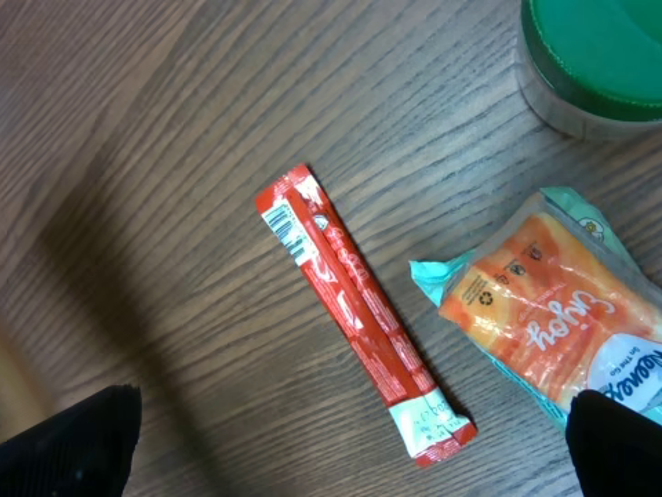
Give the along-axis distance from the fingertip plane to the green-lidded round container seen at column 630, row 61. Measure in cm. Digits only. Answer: 4.3
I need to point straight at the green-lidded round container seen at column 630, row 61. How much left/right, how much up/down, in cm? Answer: 6.5 to the right and 6.7 up
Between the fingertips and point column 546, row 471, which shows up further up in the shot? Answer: the fingertips
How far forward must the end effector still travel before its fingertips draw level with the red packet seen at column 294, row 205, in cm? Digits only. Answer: 13.6
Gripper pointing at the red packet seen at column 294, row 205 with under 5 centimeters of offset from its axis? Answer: yes
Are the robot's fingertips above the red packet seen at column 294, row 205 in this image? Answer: no
